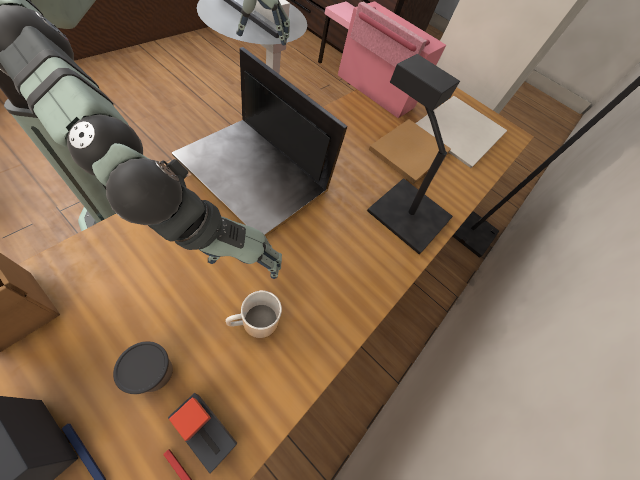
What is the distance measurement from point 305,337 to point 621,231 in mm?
923

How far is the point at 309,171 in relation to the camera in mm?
976

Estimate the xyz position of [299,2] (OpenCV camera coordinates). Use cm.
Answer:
(-19.8, -229.3, 289.5)

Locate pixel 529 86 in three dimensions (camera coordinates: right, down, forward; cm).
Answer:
(237.1, -173.7, 339.4)

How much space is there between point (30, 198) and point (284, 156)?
155.3 centimetres

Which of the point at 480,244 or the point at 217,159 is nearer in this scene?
the point at 217,159

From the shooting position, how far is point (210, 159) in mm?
969

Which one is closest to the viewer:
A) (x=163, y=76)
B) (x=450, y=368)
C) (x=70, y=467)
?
(x=70, y=467)

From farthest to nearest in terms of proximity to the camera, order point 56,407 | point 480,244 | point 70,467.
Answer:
point 480,244 > point 56,407 > point 70,467

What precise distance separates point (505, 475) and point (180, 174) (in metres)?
0.746

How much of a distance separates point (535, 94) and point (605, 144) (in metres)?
2.155

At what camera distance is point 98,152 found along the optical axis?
0.305 m

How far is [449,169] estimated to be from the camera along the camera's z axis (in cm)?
118.7

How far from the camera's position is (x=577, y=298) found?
77.1 cm

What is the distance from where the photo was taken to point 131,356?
583 millimetres

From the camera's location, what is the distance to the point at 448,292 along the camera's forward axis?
1.799 meters

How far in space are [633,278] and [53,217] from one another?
7.549 feet

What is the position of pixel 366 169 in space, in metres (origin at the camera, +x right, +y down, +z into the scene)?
(0.171, -0.259, 1.100)

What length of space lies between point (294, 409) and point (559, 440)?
19.22 inches

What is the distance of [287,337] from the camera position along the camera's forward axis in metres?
0.742

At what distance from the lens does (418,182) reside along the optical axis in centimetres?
111.5

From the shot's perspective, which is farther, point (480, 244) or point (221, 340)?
point (480, 244)

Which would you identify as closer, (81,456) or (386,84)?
(81,456)
